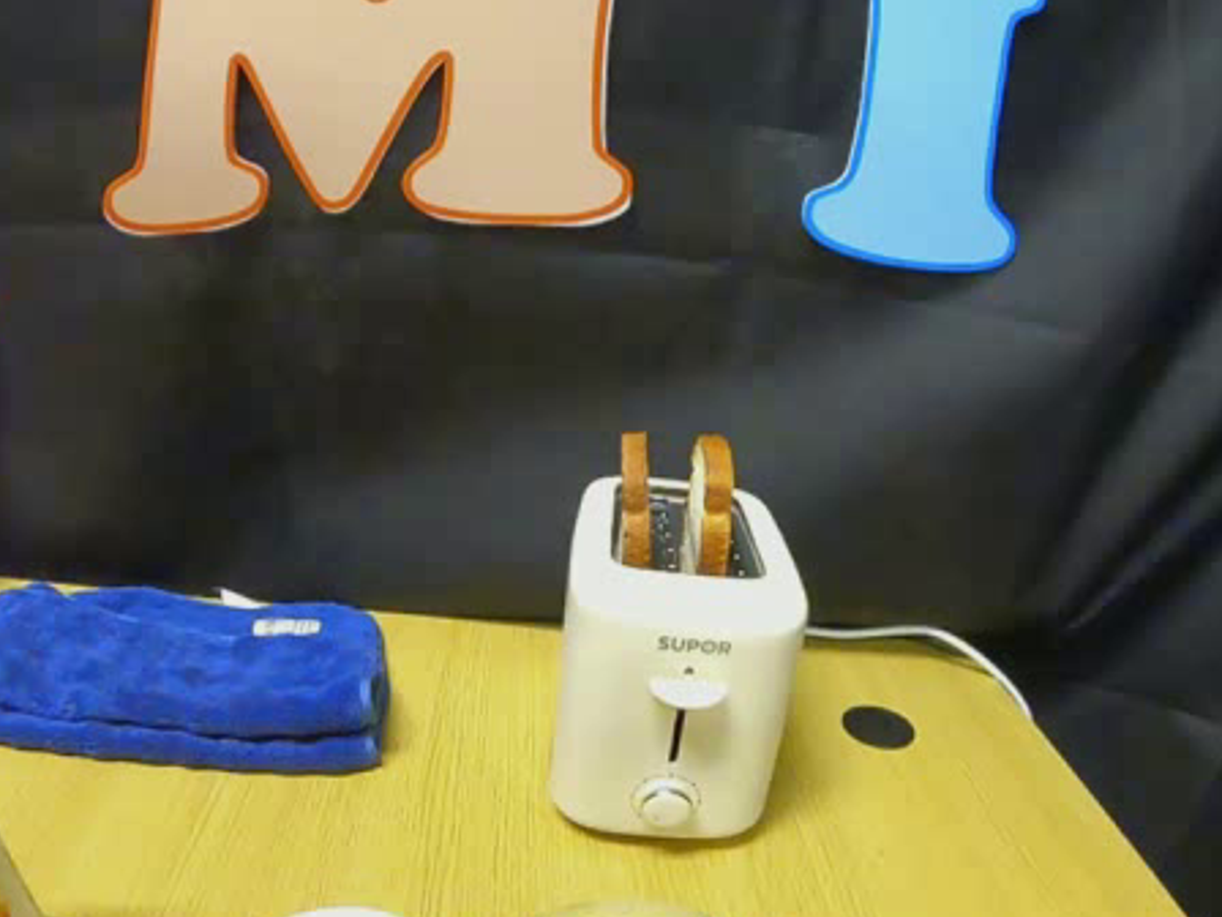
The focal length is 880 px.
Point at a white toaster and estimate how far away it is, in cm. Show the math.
Pixel: (677, 639)
Opposite edges: (563, 650), (791, 672)
Apparent span = sqrt((791 - 563)^2 + (672 - 650)^2) = 229 px
Physical span ≈ 11.6 cm
Depth = focal length * physical span / apparent span = 880 * 11.6 / 229 = 44.6 cm
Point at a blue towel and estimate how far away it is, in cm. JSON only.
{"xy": [118, 672], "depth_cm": 50.9}
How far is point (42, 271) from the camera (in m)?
0.542
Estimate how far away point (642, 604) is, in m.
0.427
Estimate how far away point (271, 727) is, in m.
0.498
